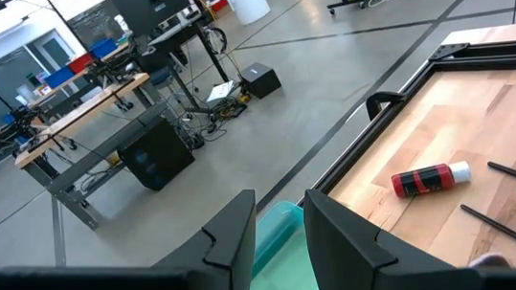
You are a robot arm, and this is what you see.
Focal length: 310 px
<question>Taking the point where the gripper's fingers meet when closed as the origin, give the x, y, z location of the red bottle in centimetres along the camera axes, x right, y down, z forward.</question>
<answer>[24.5, 2.2, 31.5]</answer>
